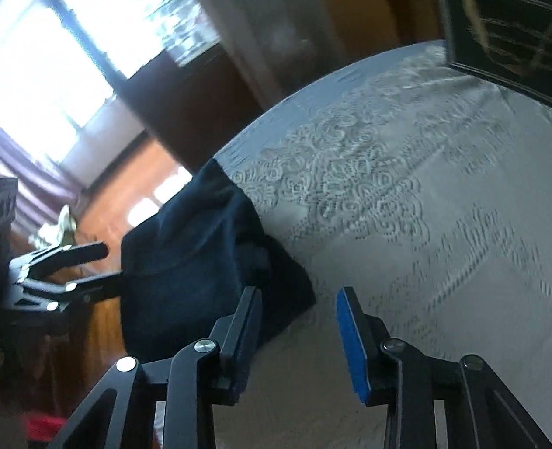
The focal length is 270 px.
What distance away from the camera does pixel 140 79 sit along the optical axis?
119.4cm

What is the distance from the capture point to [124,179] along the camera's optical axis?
9.983 ft

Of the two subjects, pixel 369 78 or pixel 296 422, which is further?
pixel 369 78

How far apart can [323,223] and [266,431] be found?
0.233m

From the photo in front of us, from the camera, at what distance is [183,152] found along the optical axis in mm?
1582

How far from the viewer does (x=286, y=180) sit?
0.372 metres

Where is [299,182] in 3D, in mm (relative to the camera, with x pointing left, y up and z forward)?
(-31, 55, 357)

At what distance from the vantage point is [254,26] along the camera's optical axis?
1.083 m

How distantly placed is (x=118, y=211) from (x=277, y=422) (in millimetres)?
3003

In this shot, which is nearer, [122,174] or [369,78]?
[369,78]

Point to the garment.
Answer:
(200,262)

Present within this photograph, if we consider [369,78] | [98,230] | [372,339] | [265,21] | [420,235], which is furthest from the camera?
[98,230]

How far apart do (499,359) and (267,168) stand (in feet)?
1.254

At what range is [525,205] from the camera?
188 mm

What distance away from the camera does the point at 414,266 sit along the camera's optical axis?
0.226 meters

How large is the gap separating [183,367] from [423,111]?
1.310ft

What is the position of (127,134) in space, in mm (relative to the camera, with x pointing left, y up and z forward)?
(2063, 1217, 3188)

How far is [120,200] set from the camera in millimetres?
2748

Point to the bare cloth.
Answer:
(458, 231)
